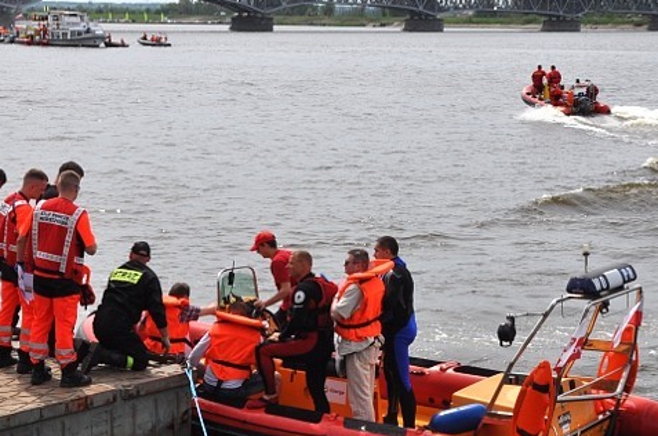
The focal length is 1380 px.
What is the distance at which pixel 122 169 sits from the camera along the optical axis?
3291 centimetres

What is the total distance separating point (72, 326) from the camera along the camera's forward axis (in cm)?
1030

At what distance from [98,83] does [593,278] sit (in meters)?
60.7

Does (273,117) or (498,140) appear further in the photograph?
(273,117)

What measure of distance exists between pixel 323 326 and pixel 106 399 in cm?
171

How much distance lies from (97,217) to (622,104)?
118 feet

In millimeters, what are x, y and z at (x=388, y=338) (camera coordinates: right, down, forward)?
(454, 924, 10572)

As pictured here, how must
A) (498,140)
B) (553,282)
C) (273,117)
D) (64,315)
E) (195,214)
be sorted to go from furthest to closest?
(273,117)
(498,140)
(195,214)
(553,282)
(64,315)

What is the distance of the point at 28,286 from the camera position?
10.3 meters

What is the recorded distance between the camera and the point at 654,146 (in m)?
38.6

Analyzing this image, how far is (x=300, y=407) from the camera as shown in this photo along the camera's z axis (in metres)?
11.2

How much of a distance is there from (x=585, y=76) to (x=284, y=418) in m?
71.1

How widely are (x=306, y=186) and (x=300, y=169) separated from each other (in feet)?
11.9

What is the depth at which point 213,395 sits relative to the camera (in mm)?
10996

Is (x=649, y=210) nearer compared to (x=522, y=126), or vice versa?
(x=649, y=210)

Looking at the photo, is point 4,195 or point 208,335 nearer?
point 208,335

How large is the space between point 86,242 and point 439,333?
7.02 metres

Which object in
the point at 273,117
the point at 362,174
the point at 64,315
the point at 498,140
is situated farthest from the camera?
the point at 273,117

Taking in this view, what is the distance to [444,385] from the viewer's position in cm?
1150

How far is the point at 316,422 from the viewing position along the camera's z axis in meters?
10.6

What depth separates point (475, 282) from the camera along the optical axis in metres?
19.4

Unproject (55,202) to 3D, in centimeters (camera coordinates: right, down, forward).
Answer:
(-200, -12, 1008)

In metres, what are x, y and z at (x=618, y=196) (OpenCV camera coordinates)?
(5.87, -0.43, 28.16)
